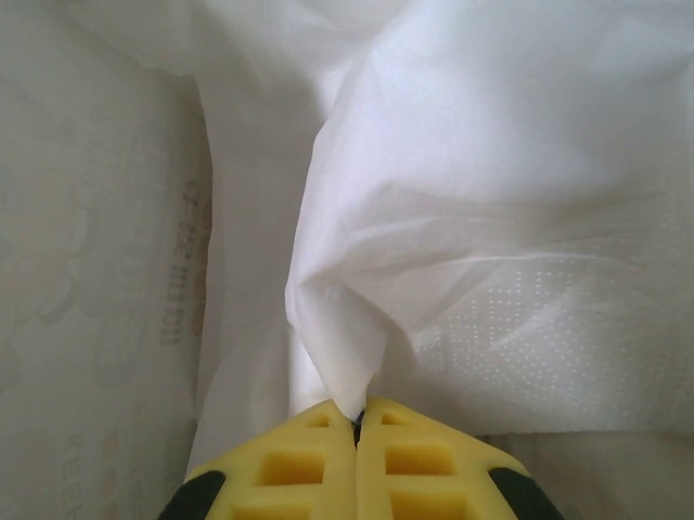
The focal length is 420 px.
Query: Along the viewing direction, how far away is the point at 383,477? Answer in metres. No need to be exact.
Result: 0.06
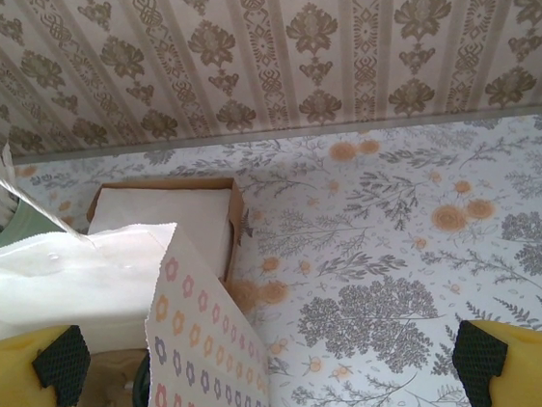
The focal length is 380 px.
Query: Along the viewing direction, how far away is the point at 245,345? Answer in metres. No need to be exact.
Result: 0.33
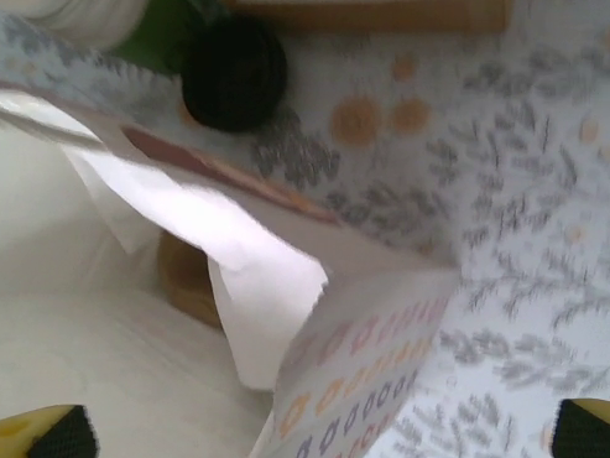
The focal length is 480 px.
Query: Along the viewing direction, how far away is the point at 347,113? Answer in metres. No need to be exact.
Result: 0.38
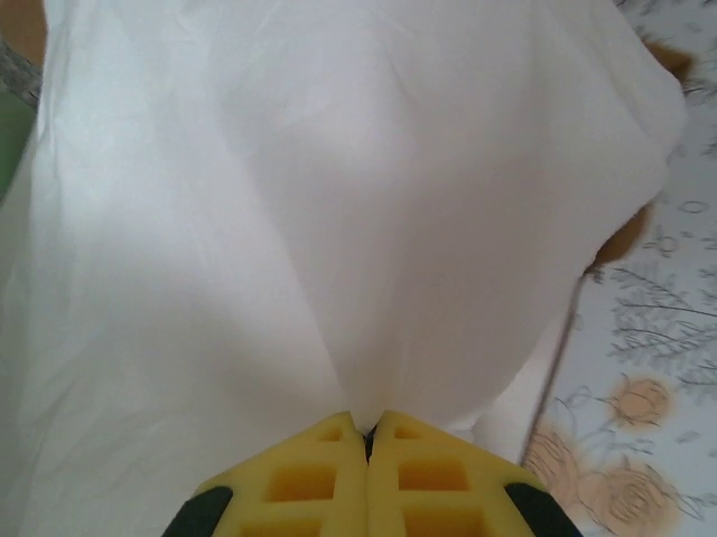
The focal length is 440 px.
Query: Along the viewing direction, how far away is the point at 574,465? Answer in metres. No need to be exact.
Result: 0.17
